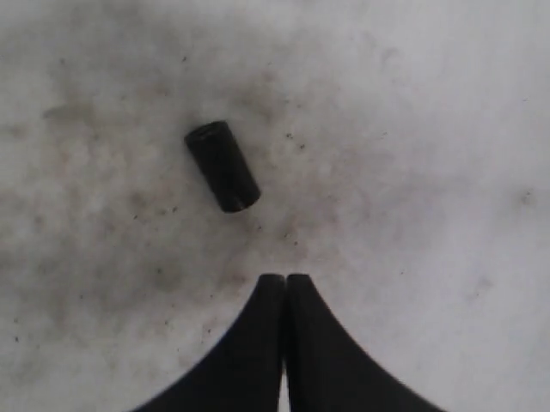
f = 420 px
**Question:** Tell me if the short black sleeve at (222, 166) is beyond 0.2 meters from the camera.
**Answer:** No.

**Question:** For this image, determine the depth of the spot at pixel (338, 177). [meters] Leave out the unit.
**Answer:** 0.206

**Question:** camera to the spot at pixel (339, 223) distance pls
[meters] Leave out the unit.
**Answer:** 0.211

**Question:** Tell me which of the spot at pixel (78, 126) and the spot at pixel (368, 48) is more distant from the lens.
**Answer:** spot at pixel (368, 48)

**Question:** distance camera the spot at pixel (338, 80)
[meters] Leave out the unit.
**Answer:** 0.197

